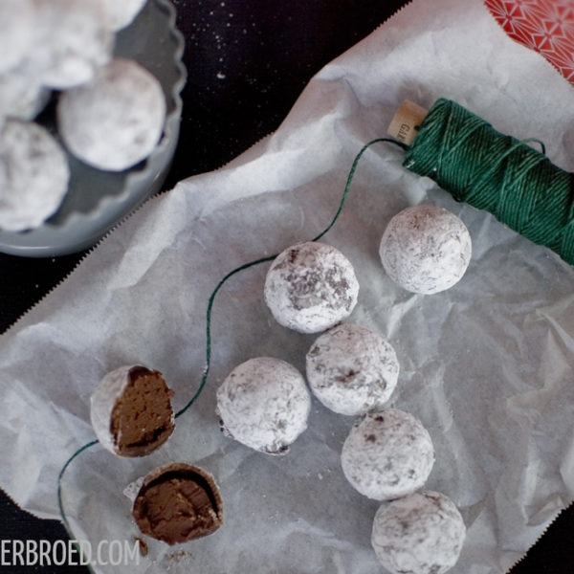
How wide is the chocolate truffle ball at [113, 116] where the fingers would close on it? 2.8 centimetres
